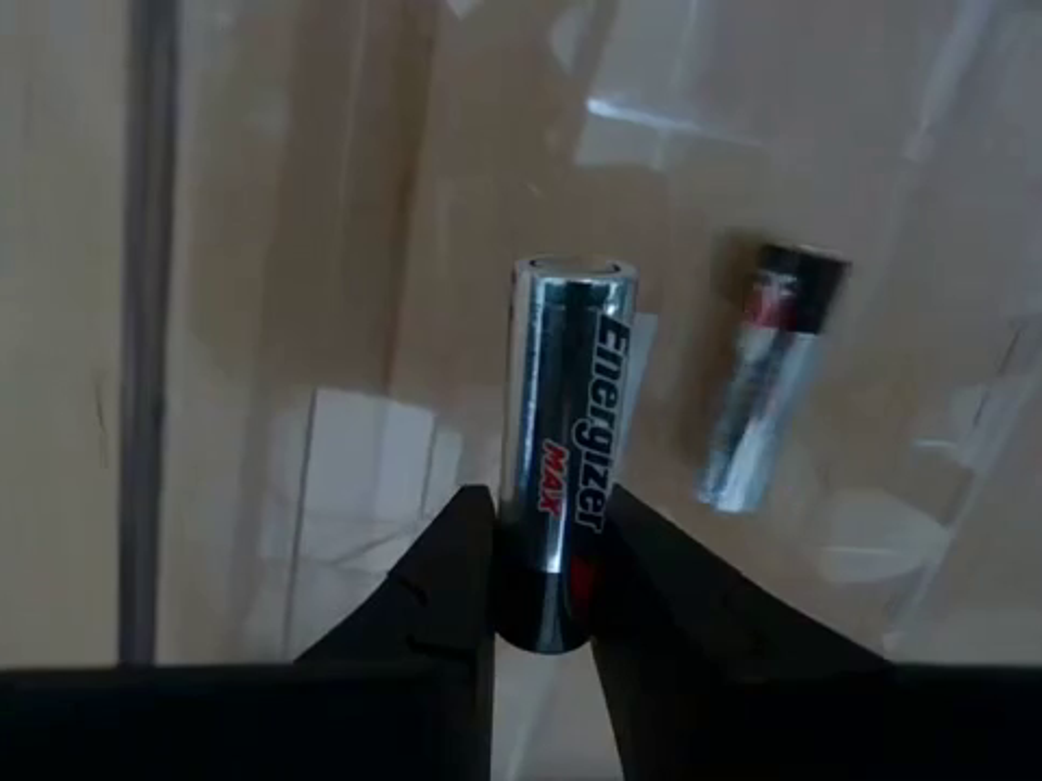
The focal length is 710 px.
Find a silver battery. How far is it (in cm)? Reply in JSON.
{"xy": [574, 424], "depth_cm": 7.9}
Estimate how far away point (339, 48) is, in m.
0.111
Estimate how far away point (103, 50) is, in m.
0.106
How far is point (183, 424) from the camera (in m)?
0.131
